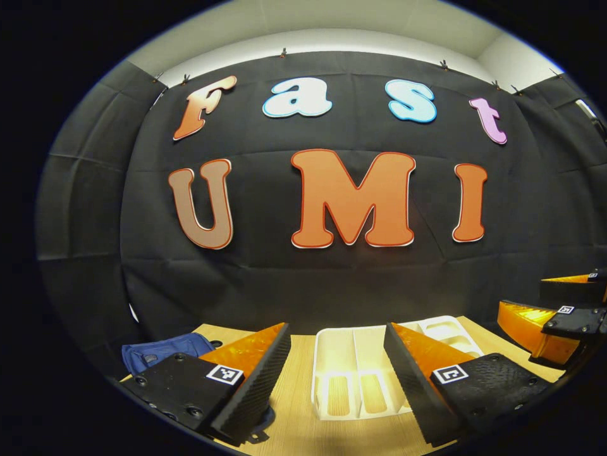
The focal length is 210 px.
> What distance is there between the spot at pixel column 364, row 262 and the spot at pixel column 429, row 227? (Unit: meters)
Approx. 0.234 m.
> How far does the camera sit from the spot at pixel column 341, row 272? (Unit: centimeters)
Approx. 58.1 cm.
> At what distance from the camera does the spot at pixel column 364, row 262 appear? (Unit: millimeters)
Approx. 565 mm.
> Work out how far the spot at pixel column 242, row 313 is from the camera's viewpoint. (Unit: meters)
Approx. 0.679 m.
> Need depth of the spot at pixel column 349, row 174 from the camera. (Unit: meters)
Approx. 0.529 m.
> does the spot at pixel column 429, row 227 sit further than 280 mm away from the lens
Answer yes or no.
Yes.
